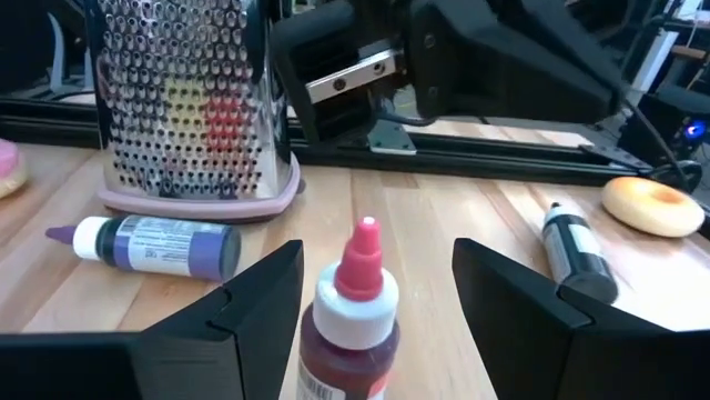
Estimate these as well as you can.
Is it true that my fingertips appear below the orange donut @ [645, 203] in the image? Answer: yes
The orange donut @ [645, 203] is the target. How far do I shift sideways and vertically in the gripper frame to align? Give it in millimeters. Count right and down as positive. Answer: 273, 70
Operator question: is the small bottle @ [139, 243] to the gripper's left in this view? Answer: yes
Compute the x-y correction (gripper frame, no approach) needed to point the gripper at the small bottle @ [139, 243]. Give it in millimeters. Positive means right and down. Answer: -141, 47
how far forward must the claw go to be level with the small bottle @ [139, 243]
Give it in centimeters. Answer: 10.0
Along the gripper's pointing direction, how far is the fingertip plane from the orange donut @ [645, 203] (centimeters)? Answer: 22.9
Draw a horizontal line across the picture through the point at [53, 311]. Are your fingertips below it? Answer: no
